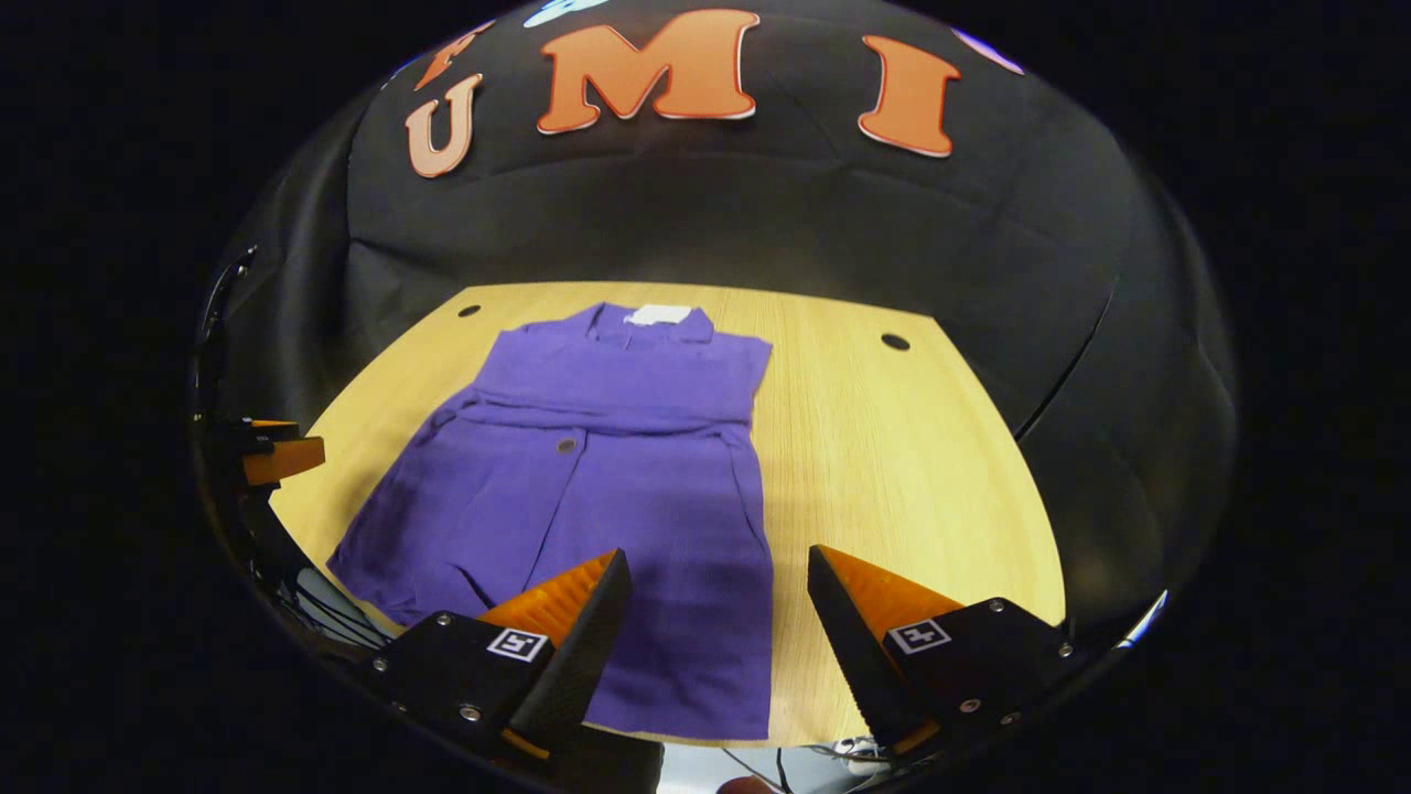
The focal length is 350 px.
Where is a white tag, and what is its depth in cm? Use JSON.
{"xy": [654, 312], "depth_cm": 55.5}
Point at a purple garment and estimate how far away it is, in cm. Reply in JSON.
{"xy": [580, 459], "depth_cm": 30.6}
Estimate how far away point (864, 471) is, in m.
0.32
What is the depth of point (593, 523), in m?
0.25
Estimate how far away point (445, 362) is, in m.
0.45
